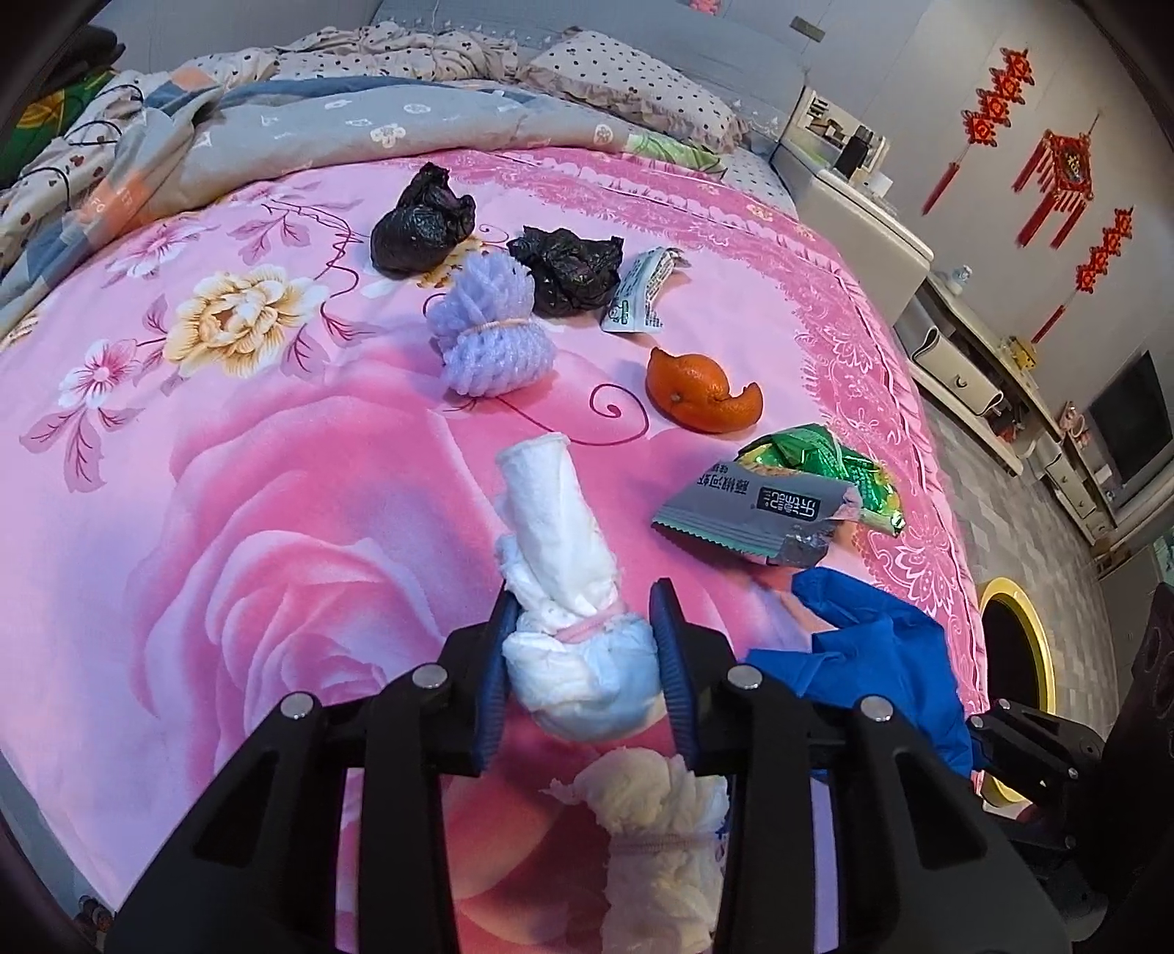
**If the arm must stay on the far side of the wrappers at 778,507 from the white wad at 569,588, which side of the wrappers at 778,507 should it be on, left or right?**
right

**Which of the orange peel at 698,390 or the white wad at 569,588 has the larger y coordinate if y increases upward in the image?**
the orange peel

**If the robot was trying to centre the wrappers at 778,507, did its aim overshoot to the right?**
no

